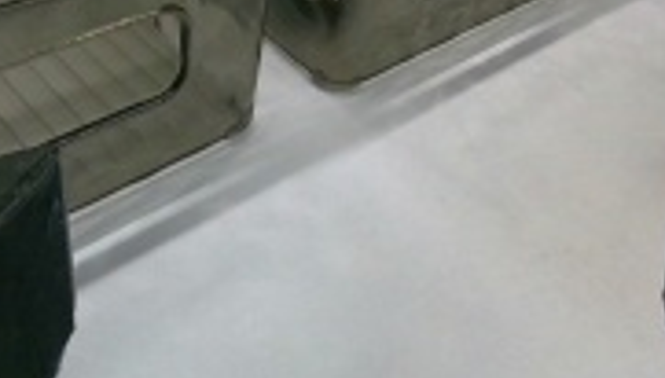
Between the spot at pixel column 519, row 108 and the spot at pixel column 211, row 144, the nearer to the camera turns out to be the spot at pixel column 211, row 144.
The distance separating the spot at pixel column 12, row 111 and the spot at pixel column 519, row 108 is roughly 7.0in.
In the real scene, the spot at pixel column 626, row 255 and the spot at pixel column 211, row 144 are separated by 5.4in, point to point.
